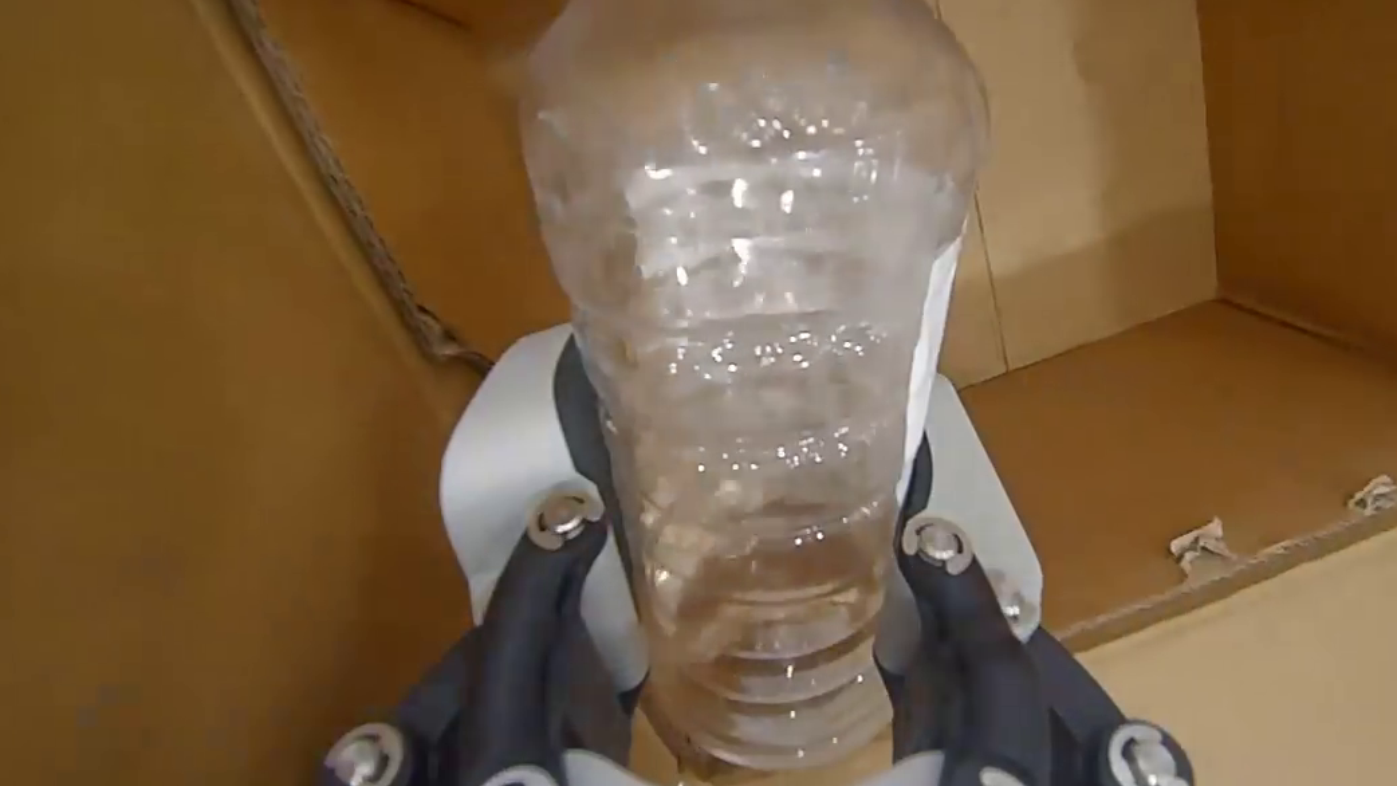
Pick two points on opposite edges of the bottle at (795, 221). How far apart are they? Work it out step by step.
Physical size ≈ 5.7 cm
Edge pixels: (542, 221), (963, 221)
Apparent size = 963 − 542 = 421 px
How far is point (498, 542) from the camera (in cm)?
9.8
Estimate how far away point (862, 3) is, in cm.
7.5
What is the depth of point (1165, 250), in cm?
30.7
